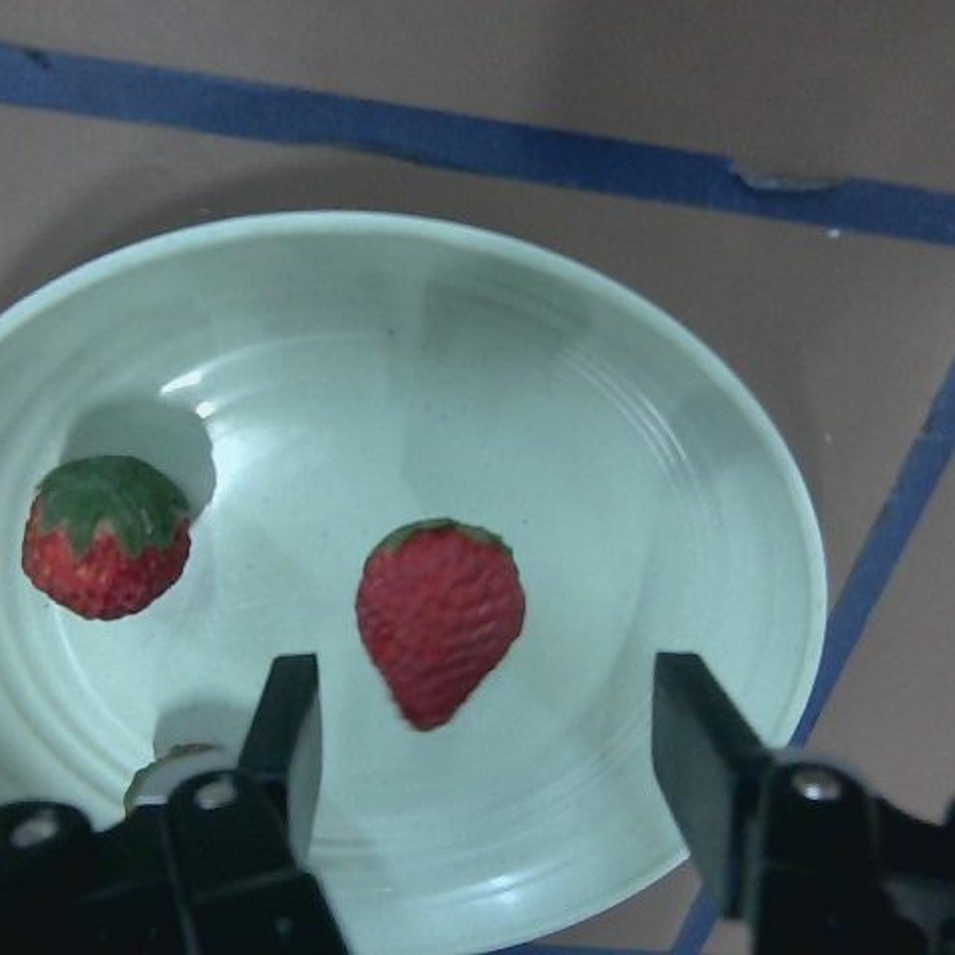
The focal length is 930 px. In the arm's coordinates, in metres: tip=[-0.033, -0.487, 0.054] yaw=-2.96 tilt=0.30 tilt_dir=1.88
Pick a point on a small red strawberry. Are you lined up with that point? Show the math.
Small red strawberry: pixel (438, 591)
Where the gripper would land: (474, 587)
Gap right in the image ≈ -0.007 m
Gap up in the image ≈ -0.001 m
Image right, in the arm's axes = (cos(yaw), sin(yaw)) = (cos(-2.96), sin(-2.96)) = (-0.984, -0.181)
Image up, in the arm's axes = (-sin(yaw), cos(yaw)) = (0.181, -0.984)
Move = gap right × image right + gap up × image up = -0.007 × (-0.984, -0.181) + (-0.001) × (0.181, -0.984) = (0.007, 0.002) m
Goal = tip + move = (-0.033, -0.487) + (0.007, 0.002) = (-0.026, -0.485) m
Distance to move = √(0.007² + 0.002²) = 0.007 m
Lined up (within 0.02 m)? 0.007 < 0.02, so yes
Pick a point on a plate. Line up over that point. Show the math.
Plate: pixel (341, 377)
Where the gripper would land: (474, 587)
Gap right in the image ≈ -0.025 m
Gap up in the image ≈ 0.041 m
Image right, in the arm's axes = (cos(yaw), sin(yaw)) = (cos(-2.96), sin(-2.96)) = (-0.984, -0.181)
Image up, in the arm's axes = (-sin(yaw), cos(yaw)) = (0.181, -0.984)
Move = gap right × image right + gap up × image up = -0.025 × (-0.984, -0.181) + 0.041 × (0.181, -0.984) = (0.032, -0.036) m
Goal = tip + move = (-0.033, -0.487) + (0.032, -0.036) = (-0.001, -0.523) m
Distance to move = √(0.032² + (-0.036)²) = 0.048 m
Lined up to begin with (within 0.02 m)? 0.048 ≥ 0.02, so no
